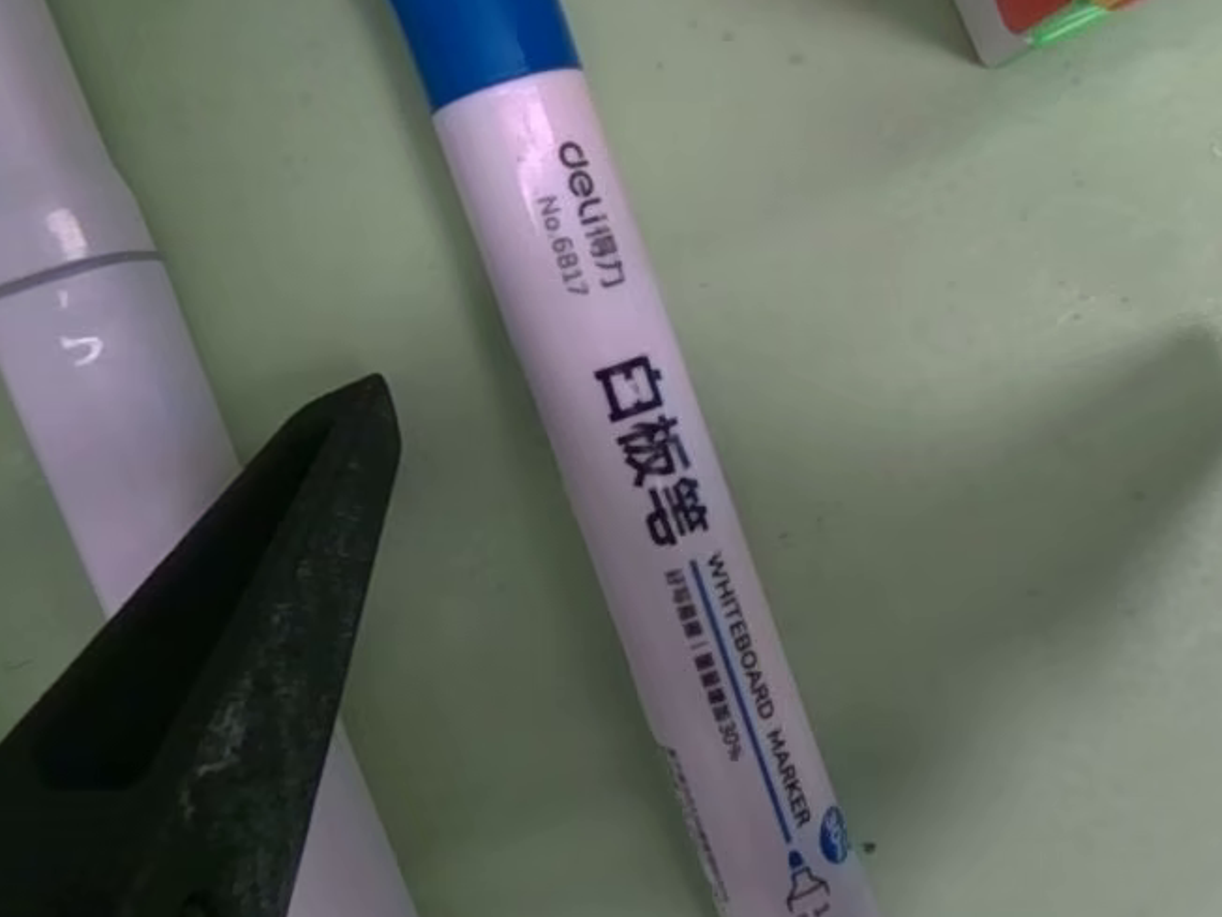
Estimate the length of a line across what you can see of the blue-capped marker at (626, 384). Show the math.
Real span ≈ 1.5 cm
Edges: (542, 415), (685, 364)
Apparent span = √((685 - 542)² + (415 - 364)²) = 152 px
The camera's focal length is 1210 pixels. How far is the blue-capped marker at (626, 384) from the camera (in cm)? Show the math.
Depth = focal length · real span / apparent span = 1210 · 1.5 / 152 = 11.9 cm
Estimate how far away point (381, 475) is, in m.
0.123
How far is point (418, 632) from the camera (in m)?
0.138
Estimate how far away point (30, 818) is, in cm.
7.0
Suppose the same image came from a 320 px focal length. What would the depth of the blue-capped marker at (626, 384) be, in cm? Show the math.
Depth = focal length · real span / apparent span = 320 · 1.5 / 152 = 3.2 cm
